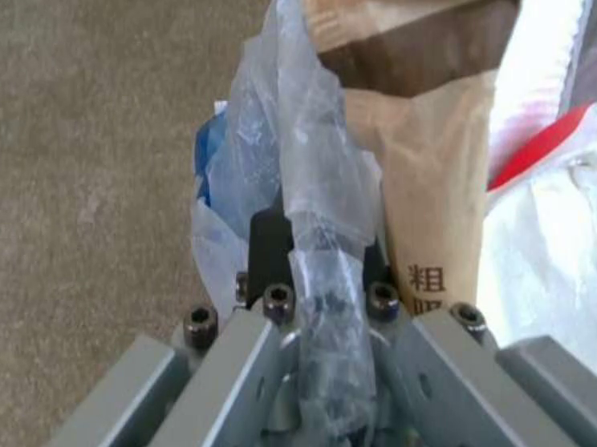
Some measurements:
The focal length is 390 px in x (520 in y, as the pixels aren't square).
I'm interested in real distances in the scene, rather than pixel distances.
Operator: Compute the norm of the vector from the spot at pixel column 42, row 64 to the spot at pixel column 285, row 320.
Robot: 439 millimeters.
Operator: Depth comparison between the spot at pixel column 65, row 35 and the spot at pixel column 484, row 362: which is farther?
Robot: The spot at pixel column 65, row 35.
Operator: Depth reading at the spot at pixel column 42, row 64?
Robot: 405 millimeters.
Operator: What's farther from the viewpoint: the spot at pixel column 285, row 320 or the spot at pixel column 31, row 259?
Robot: The spot at pixel column 31, row 259.
